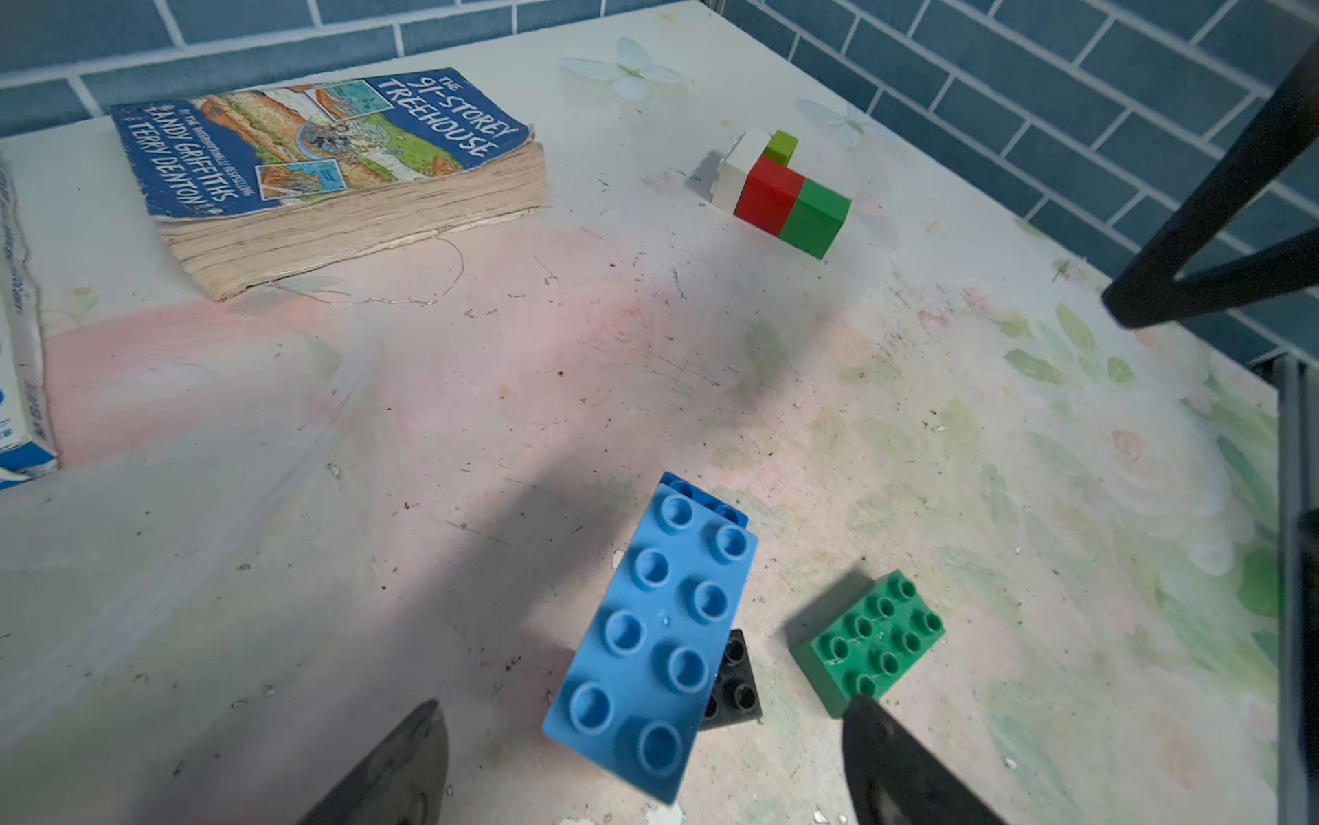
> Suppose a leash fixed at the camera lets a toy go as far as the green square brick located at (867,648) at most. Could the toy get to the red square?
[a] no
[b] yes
a
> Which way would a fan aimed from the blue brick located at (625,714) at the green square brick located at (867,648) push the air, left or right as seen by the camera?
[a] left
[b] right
b
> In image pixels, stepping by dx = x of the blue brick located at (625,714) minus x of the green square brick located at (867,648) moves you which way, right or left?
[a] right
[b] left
b
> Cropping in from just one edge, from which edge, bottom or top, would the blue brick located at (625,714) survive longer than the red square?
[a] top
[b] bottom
a
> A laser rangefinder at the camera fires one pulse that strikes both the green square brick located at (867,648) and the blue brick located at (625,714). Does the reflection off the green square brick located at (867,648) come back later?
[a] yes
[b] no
a
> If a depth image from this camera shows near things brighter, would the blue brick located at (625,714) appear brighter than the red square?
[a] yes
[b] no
a
